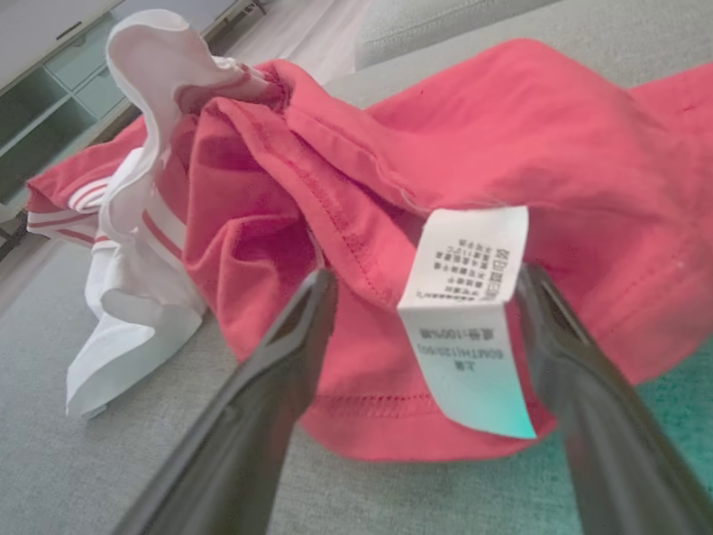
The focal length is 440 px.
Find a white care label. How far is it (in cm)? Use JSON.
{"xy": [465, 318], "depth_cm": 9.8}
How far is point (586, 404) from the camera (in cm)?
7.2
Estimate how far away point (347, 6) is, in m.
2.076
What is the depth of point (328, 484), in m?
0.134
